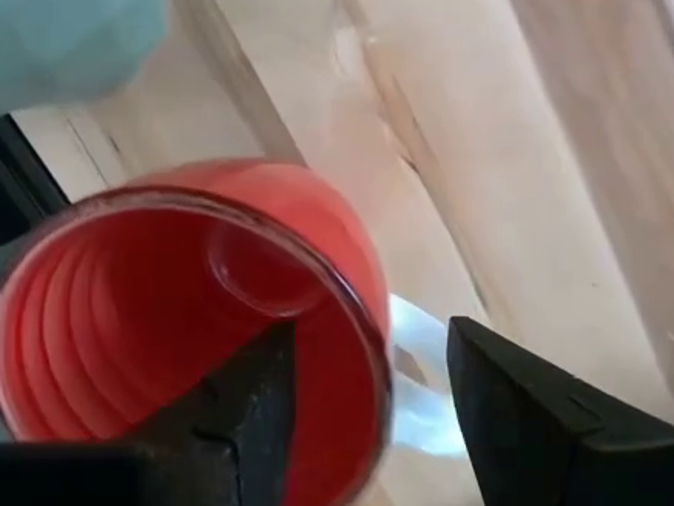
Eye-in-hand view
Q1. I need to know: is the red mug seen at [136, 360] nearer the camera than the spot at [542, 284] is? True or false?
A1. true

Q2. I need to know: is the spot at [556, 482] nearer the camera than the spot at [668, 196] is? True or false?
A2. true

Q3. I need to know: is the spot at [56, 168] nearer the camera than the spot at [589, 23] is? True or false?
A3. false

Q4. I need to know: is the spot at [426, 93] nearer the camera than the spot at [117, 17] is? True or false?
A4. false

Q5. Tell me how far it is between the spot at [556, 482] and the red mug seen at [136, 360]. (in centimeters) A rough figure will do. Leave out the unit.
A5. 11

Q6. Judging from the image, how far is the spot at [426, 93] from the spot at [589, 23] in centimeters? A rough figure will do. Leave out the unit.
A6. 6

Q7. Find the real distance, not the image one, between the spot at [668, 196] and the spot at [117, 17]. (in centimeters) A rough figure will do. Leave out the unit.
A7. 20

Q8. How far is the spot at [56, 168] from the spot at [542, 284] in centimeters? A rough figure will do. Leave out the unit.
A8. 20

